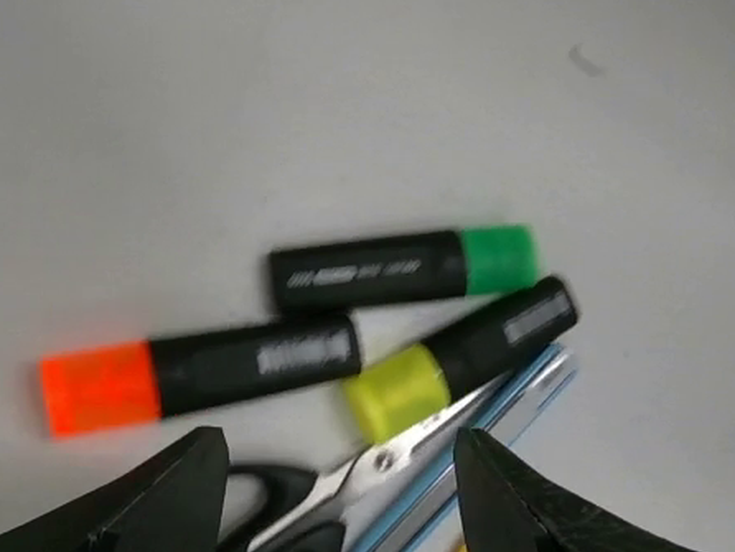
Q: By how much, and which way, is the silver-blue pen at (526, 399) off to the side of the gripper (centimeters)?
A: right by 7.1
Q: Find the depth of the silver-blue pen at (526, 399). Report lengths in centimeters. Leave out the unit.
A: 25.7
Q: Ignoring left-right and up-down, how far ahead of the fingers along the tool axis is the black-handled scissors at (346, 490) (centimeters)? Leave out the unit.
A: 3.3
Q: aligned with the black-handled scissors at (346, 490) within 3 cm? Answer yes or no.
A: no
